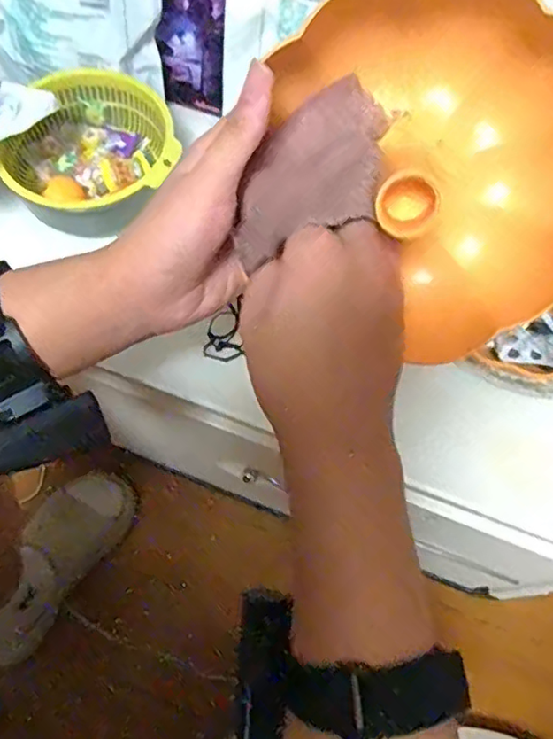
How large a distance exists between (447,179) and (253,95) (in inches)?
5.09

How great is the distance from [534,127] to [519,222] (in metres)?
0.046

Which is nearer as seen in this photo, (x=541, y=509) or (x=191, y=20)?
(x=541, y=509)

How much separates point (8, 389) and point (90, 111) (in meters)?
0.357

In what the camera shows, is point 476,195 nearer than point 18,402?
No

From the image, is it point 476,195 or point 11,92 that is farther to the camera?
point 11,92

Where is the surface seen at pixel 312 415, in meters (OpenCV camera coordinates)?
(0.016, 0.022, 0.282)

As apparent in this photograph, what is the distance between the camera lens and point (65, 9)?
18.91 inches

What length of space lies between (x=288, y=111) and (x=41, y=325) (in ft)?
0.577

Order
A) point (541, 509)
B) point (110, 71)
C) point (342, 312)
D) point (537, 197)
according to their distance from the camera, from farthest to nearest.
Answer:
point (110, 71) → point (541, 509) → point (537, 197) → point (342, 312)

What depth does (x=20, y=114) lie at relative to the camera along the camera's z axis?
463mm

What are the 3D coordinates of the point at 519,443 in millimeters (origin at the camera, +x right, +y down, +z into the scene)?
(188, 58, 483)

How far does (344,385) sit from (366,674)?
12.2 cm

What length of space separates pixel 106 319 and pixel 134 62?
0.345 metres

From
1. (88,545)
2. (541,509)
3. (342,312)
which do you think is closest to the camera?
(342,312)

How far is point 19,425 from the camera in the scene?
301 millimetres

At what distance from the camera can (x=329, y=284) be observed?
0.274 meters

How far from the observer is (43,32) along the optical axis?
1.632ft

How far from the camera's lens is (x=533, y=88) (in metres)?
0.297

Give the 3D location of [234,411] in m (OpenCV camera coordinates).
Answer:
(-0.040, 0.038, 0.524)

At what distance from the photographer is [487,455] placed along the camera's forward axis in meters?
0.484

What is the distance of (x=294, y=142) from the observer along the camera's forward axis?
31.8 centimetres

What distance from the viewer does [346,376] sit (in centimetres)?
28.0
